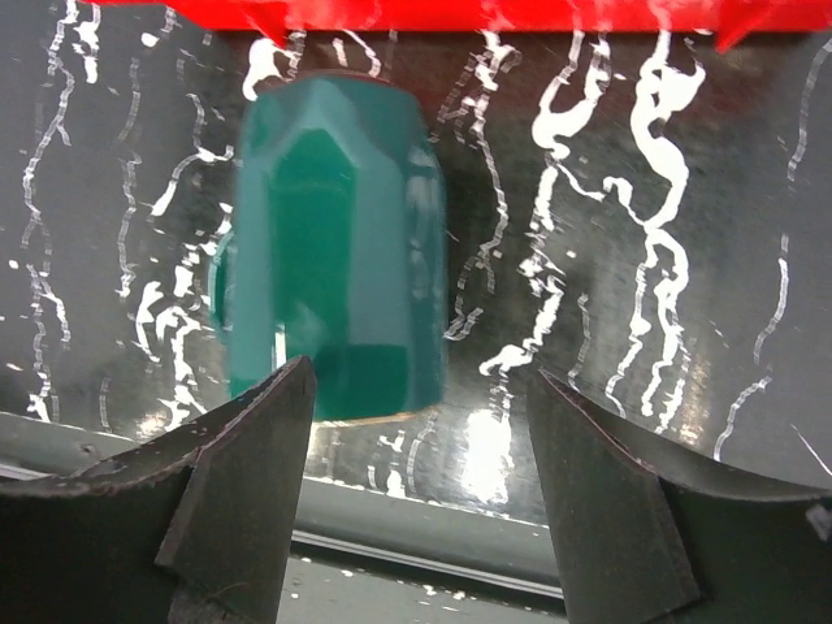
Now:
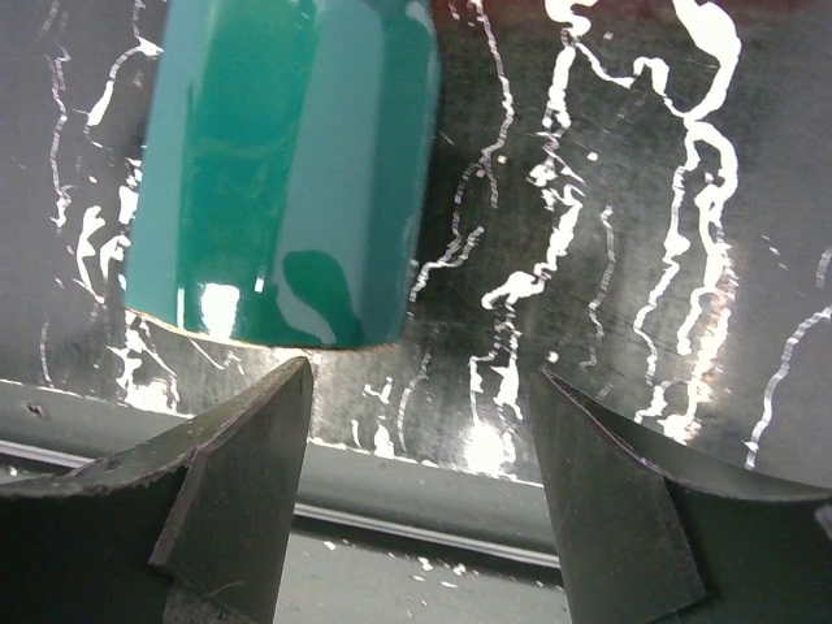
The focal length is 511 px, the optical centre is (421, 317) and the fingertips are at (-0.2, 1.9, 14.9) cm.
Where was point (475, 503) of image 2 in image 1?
[472, 537]
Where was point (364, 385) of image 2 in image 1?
[379, 436]
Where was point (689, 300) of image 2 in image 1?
[651, 371]
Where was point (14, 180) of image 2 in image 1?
[87, 258]
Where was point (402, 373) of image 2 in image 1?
[412, 427]
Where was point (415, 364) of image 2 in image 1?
[423, 420]
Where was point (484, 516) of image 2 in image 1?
[480, 549]
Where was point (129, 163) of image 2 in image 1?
[185, 247]
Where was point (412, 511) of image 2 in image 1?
[418, 544]
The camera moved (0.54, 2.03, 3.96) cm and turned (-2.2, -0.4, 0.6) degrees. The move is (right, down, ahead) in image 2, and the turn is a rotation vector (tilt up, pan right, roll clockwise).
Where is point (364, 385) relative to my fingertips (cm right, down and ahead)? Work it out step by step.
In image 1: (379, 436)
Lens distortion: small
With the camera's turn undone = (379, 436) rotated by (2.2, 0.4, -0.6) degrees = (384, 416)
Disparity in y = 416 - 385 = 31 px
Pixels from centre = 416 - 317 = 99 px
Depth = (focal length * move down - pixels from centre * move ahead) / disparity = (511 * 2.03 - 99 * 3.96) / 31 = (1037.33 - 392.04) / 31 = 645.29 / 31 = 20.8 cm
Right of the camera = (x - centre x) * depth / focal length = (364 - 421) * 20.8 / 511 = -2.3 cm
Down from the camera = (y - centre y) * depth / focal length = (385 - 317) * 20.8 / 511 = 2.8 cm
Offset = (right, down, depth) - fingertips = (-2.3, 2.8, 20.8) - (-0.2, 1.9, 14.9) = (-2.1, 0.9, 5.9) cm
Would closing now pinch that exact spot? no
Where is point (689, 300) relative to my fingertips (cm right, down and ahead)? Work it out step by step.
In image 1: (651, 371)
Lens distortion: small
With the camera's turn undone = (651, 371) rotated by (2.2, 0.4, -0.6) degrees = (655, 349)
Disparity in y = 349 - 300 = 49 px
Pixels from centre = 349 - 317 = 32 px
Depth = (focal length * move down - pixels from centre * move ahead) / disparity = (511 * 2.03 - 32 * 3.96) / 49 = (1037.33 - 126.72) / 49 = 910.61 / 49 = 18.6 cm
Right of the camera = (x - centre x) * depth / focal length = (689 - 421) * 18.6 / 511 = 9.8 cm
Down from the camera = (y - centre y) * depth / focal length = (300 - 317) * 18.6 / 511 = -0.6 cm
Offset = (right, down, depth) - fingertips = (9.8, -0.6, 18.6) - (-0.2, 1.9, 14.9) = (10.0, -2.5, 3.7) cm
Would closing now pinch that exact spot? no
